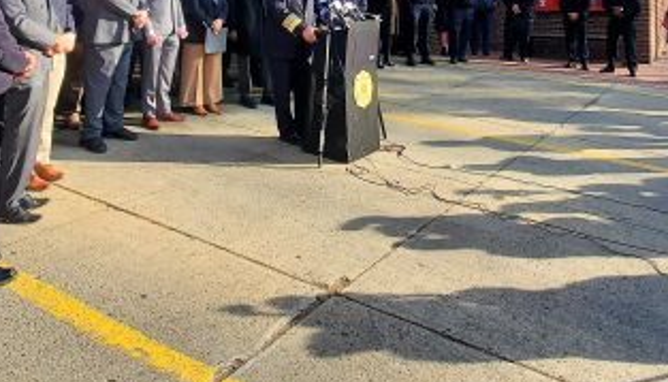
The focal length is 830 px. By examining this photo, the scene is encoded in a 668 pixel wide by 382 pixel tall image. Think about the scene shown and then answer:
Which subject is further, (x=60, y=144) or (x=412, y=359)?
(x=60, y=144)

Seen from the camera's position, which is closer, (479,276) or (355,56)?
(479,276)

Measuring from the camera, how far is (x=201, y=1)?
27.5 ft

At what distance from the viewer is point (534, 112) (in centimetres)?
974

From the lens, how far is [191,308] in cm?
420

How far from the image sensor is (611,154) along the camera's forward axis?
7.68 meters

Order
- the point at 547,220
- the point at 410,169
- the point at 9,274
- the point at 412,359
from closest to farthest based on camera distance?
the point at 412,359, the point at 9,274, the point at 547,220, the point at 410,169

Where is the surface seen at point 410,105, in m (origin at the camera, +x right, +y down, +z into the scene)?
(0.93, -1.03, 9.87)

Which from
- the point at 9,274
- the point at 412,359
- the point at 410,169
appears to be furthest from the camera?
the point at 410,169

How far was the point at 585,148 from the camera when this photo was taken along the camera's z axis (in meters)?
7.92

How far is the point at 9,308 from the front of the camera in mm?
4202

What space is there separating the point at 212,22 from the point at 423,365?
220 inches

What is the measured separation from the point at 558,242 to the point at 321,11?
11.0 feet

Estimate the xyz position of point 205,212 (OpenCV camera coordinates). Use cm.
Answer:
(-82, 13, 559)

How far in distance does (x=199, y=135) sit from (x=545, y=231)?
361 centimetres

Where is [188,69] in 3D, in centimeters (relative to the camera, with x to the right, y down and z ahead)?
(-146, -126, 858)

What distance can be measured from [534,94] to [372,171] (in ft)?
16.8

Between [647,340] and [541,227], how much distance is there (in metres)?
1.60

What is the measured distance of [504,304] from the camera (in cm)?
427

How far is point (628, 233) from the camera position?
5.39m

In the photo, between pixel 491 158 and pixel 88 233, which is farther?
pixel 491 158

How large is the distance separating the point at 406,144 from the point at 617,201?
2256 mm

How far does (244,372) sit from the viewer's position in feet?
11.9
